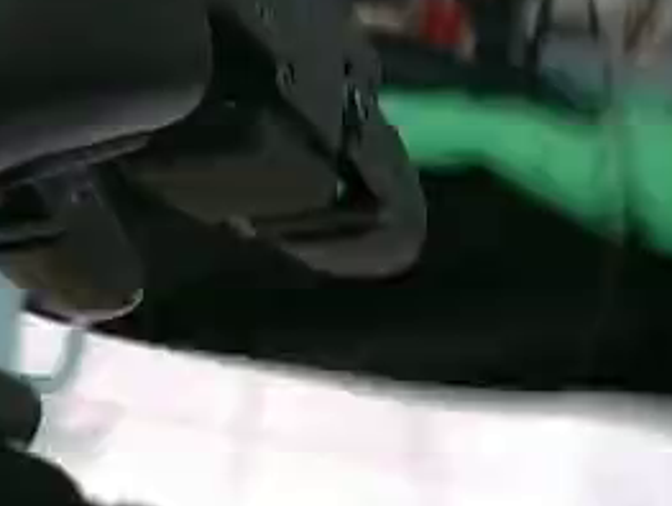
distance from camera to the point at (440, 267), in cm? Approx. 77.4 centimeters.
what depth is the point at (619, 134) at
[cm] Approx. 89.7 centimeters.
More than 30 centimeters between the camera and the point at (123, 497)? Yes.
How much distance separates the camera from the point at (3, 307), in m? Approx. 0.367 meters.
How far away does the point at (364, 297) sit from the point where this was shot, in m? Approx. 0.767 meters.
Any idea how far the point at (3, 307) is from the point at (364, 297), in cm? Approx. 42.5 centimeters.
